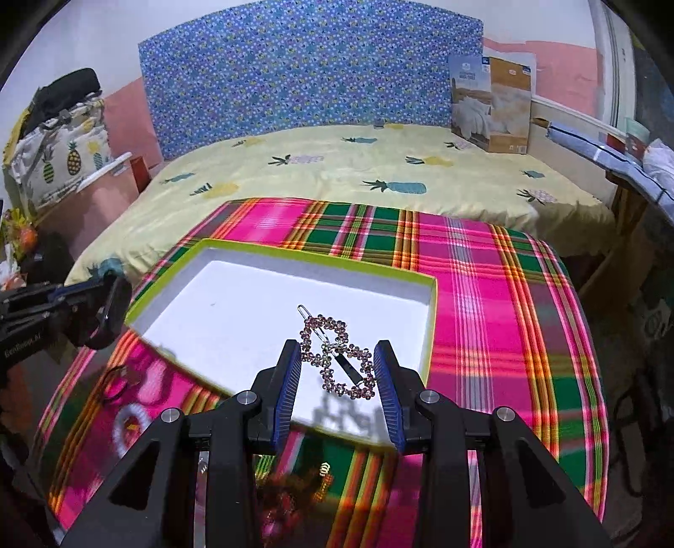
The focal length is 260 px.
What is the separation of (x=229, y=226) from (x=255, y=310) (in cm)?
19.6

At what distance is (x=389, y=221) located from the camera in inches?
14.11

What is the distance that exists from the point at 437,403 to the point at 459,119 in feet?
5.244

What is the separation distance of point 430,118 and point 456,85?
28.1cm

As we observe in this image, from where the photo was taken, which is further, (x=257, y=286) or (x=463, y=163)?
(x=463, y=163)

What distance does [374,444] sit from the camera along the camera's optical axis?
14.3 centimetres

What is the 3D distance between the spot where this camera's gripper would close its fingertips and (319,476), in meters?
0.094

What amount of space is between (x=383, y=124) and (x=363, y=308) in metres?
1.376

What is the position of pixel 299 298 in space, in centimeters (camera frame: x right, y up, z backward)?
(-3.6, -1.5, -25.9)

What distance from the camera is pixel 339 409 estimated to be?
17.4 cm

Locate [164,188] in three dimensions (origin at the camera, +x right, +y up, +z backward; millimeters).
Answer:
(-664, 366, -797)

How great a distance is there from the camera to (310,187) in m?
0.640

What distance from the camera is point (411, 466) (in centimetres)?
13.8

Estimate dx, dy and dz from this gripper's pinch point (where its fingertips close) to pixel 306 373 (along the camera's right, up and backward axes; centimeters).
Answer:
(-2.4, -3.5, -6.8)

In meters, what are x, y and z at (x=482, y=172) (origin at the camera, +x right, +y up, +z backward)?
(0.522, 0.392, -0.753)

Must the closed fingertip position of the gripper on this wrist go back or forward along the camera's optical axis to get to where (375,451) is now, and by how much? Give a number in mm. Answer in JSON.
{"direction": "forward", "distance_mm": 19}

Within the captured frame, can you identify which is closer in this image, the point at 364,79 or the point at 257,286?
the point at 257,286

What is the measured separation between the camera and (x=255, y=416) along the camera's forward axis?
0.069 metres

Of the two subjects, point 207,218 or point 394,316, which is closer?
point 394,316

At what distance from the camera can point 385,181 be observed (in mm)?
668

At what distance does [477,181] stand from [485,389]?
72.0cm

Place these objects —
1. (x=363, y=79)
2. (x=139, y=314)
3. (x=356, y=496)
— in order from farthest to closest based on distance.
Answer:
(x=363, y=79) → (x=139, y=314) → (x=356, y=496)

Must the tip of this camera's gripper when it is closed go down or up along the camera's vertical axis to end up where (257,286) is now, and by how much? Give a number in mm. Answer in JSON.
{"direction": "up", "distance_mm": 33}

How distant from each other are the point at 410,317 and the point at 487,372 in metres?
0.088

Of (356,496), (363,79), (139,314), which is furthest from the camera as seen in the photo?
(363,79)

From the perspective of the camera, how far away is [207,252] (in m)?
0.308

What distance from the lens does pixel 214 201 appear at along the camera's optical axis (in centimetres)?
63.3
